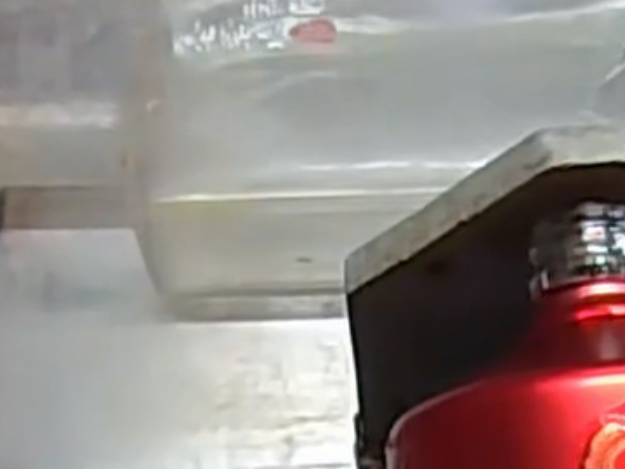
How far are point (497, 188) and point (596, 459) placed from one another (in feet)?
0.232

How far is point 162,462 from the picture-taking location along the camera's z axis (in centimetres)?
35.6

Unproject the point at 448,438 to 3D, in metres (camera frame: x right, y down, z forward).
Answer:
(0.024, 0.035, 0.222)

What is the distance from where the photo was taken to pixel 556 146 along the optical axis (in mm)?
241

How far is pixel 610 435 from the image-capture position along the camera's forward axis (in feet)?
0.633

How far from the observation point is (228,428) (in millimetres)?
361

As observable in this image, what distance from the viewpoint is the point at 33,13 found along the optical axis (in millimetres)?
458

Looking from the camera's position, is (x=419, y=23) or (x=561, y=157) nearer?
(x=561, y=157)

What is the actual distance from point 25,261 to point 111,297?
0.033 meters

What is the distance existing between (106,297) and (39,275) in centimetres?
2.5

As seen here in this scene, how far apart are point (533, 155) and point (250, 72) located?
0.139m

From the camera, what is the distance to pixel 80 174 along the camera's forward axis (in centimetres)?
38.6

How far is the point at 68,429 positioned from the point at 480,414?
0.171 meters

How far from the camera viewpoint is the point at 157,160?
0.356 metres

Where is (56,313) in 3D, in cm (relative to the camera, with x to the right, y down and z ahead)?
(-7.5, 2.3, 38.4)

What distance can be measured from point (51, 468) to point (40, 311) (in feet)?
0.170

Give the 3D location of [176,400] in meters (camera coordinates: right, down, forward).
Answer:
(-0.038, 0.047, 0.367)

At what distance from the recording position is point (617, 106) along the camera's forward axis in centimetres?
35.3

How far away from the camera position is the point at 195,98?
0.363 meters

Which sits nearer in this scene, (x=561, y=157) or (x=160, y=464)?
(x=561, y=157)
